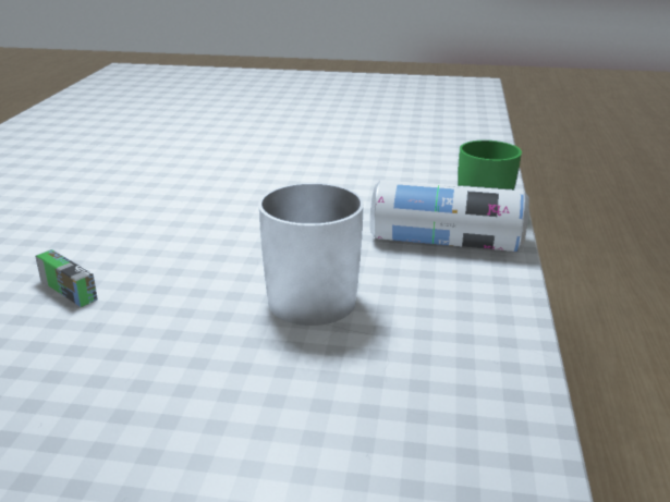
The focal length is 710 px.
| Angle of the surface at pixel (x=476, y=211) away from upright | 35 deg |
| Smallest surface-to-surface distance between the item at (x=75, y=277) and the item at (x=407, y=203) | 23.7 centimetres |
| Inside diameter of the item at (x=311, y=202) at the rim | 7.2 centimetres |
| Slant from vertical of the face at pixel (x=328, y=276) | 3 deg |
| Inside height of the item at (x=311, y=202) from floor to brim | 8.1 centimetres |
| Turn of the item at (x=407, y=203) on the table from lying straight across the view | 11 deg |
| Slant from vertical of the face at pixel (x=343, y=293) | 4 deg |
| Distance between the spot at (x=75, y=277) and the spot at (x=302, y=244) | 18.2 centimetres |
